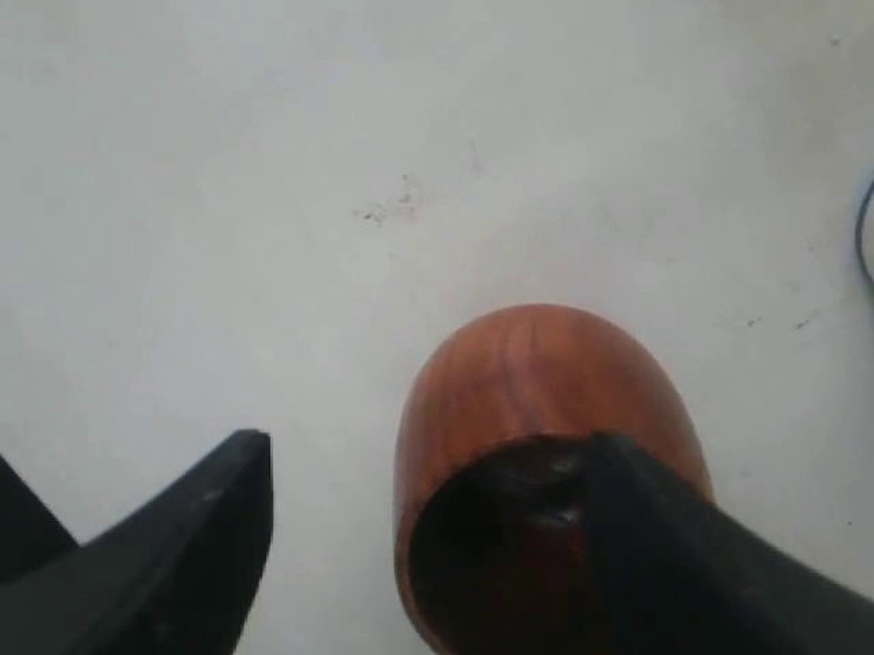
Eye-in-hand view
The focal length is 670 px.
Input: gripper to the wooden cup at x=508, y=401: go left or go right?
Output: Right
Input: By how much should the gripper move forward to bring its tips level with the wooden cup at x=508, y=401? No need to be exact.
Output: 2 cm
